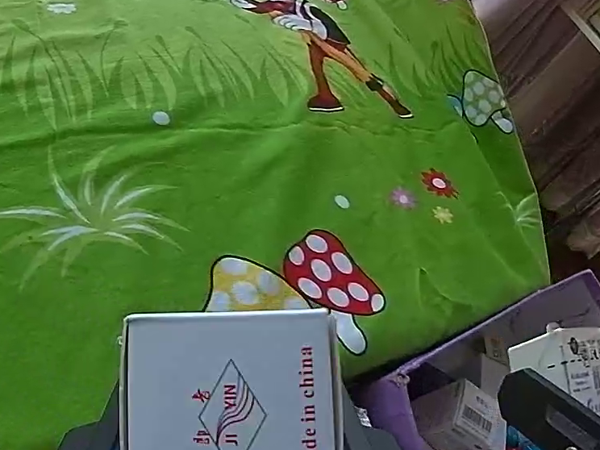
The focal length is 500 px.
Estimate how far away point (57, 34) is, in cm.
28.9
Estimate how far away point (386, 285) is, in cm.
28.0
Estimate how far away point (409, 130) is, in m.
0.38
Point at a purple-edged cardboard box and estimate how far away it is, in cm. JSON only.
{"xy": [569, 303], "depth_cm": 40.4}
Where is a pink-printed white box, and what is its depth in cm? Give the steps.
Position in the image: (229, 402)
Endpoints: (120, 418), (339, 411)
Apparent size = √((339 - 120)² + (418 - 411)²) = 219 px
Physical size ≈ 4.0 cm
Depth = focal length · physical size / apparent size = 500 · 4.0 / 219 = 9.1 cm
